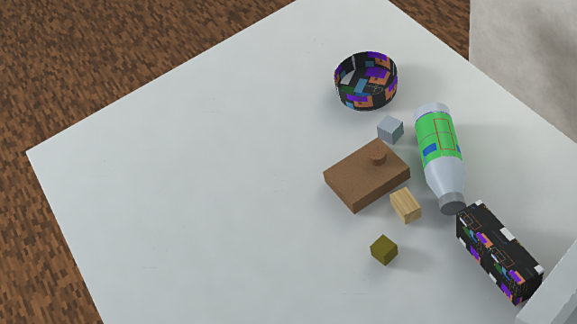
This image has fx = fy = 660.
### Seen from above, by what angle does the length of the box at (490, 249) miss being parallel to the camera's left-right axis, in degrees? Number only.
63

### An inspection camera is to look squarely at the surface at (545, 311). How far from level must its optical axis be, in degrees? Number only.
90

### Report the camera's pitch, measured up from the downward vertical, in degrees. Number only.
39

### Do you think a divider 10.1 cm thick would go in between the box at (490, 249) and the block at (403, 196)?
No

